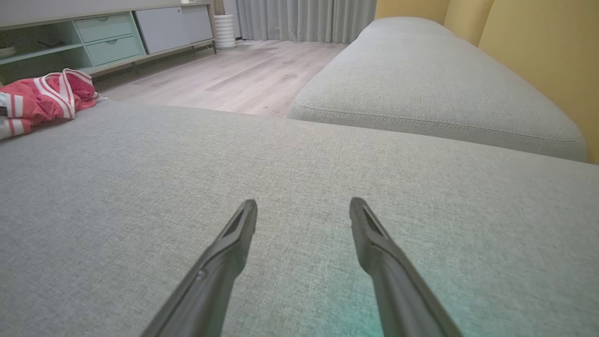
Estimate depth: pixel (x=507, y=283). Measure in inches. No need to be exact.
5 inches
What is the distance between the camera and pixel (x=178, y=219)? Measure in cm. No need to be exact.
16 centimeters
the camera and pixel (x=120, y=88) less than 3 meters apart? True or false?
true
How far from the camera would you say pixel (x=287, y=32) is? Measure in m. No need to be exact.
3.27 meters
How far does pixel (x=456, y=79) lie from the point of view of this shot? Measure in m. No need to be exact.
0.46 meters
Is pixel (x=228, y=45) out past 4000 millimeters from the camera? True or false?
false
